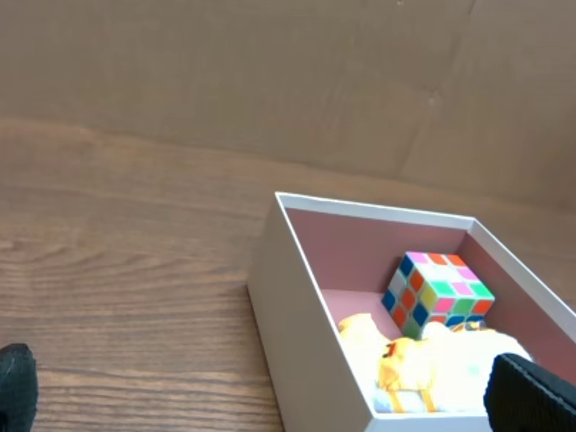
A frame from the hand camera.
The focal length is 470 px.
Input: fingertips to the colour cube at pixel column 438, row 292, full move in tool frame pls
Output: 13.5 cm right / 14.6 cm down / 21.9 cm forward
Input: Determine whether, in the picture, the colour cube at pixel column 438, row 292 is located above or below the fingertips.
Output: above
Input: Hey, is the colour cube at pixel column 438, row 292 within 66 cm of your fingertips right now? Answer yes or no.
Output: yes
